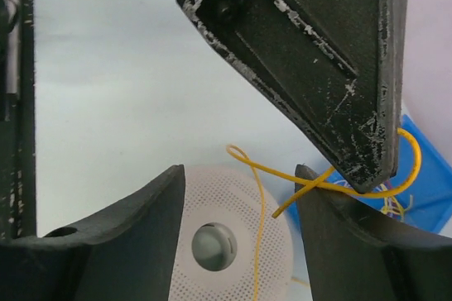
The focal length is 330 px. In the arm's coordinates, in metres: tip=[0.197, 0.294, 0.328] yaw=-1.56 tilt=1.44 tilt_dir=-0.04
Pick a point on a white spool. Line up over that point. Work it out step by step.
White spool: at (213, 290)
Where the gripper would land: (238, 171)
Error right in the image ≈ 0.055 m (measured in the arm's xy plane; from this camera angle, the point appears left of the landing spot)
Error up in the image ≈ -0.026 m
Image right, in the arm's axes = (cos(yaw), sin(yaw)) = (cos(-1.56), sin(-1.56)) = (0.011, -1.000)
Image up, in the arm's axes = (-sin(yaw), cos(yaw)) = (1.000, 0.011)
Move = error right × image right + error up × image up = 0.055 × (0.011, -1.000) + (-0.026) × (1.000, 0.011) = (-0.025, -0.055) m
Target = tip + move = (0.197, 0.294) + (-0.025, -0.055) = (0.172, 0.239) m
Length of the move = √((-0.025)² + (-0.055)²) = 0.060 m
Lined up to begin with (within 0.02 m)? 0.060 ≥ 0.02, so no
